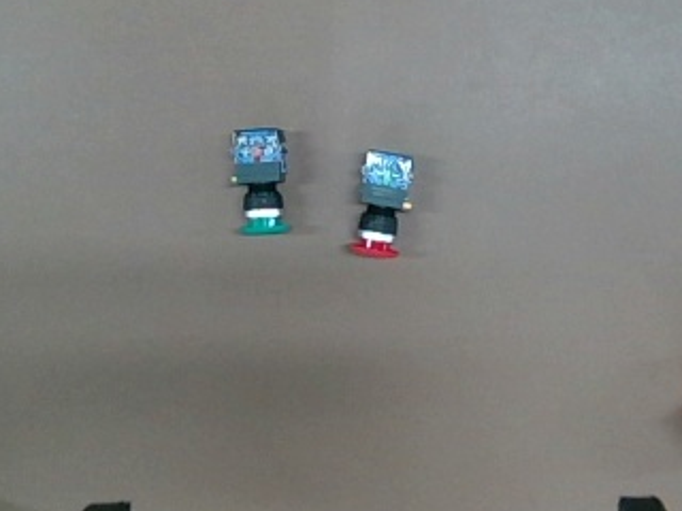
the point at (x=312, y=452) camera depth ... 26.4 in
the point at (x=224, y=158) distance to camera ... 25.4 in
lens-to-point at (x=425, y=482) distance ... 26.0 in
